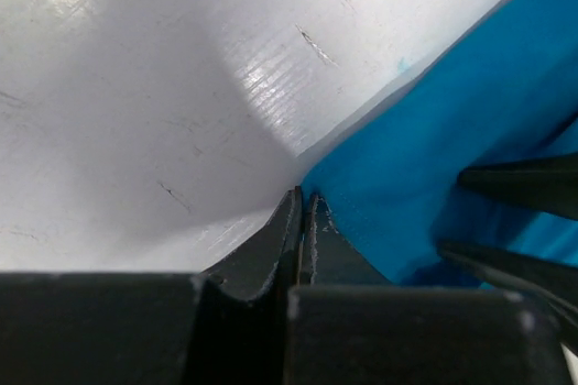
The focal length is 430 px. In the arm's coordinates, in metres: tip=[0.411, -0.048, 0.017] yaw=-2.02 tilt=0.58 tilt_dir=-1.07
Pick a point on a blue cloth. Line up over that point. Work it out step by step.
Blue cloth: pixel (570, 70)
Spot straight below the gripper: (302, 193)
Error right in the picture ≈ 0.111 m
Error up in the picture ≈ 0.038 m
Picture right, in the arm's axes = (cos(yaw), sin(yaw)) = (cos(-2.02), sin(-2.02)) = (-0.434, -0.901)
Picture up, in the arm's axes = (-sin(yaw), cos(yaw)) = (0.901, -0.434)
Move = error right × picture right + error up × picture up = 0.111 × (-0.434, -0.901) + 0.038 × (0.901, -0.434) = (-0.014, -0.117) m
Target = tip + move = (0.411, -0.048) + (-0.014, -0.117) = (0.397, -0.165) m
Distance to move = √((-0.014)² + (-0.117)²) = 0.118 m
Lined up to begin with (within 0.02 m)? 0.118 ≥ 0.02, so no
